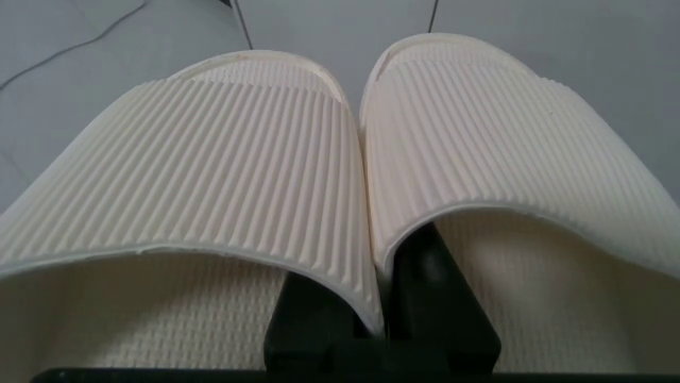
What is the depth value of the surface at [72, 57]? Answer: 99.3 centimetres.
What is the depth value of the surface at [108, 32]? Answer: 101.9 centimetres.
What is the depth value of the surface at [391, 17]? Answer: 28.0 centimetres.
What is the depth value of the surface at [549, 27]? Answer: 20.6 centimetres.
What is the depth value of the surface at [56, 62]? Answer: 99.5 centimetres.
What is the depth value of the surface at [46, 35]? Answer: 104.5 centimetres.
